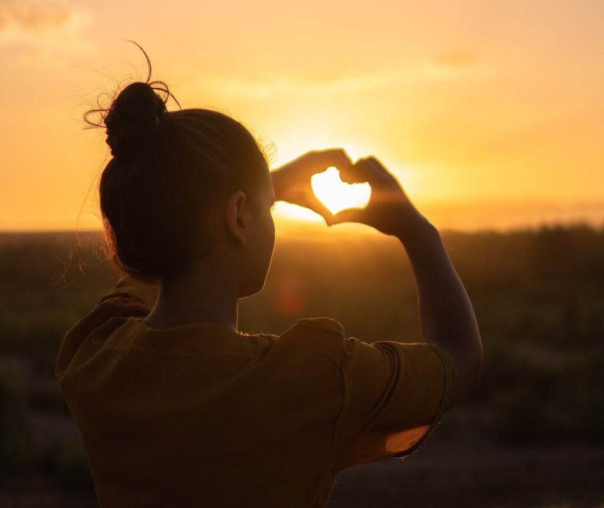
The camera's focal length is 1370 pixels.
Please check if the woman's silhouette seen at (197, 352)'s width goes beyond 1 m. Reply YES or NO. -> NO
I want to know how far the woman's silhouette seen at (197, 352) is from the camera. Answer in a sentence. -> The range from the camera to the woman's silhouette seen at (197, 352) is 1.59 m.
